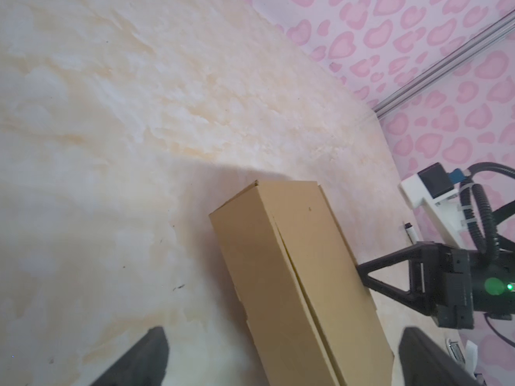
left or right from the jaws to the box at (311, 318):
right
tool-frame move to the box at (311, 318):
right 0.8 inches, down 2.4 inches and forward 2.4 inches
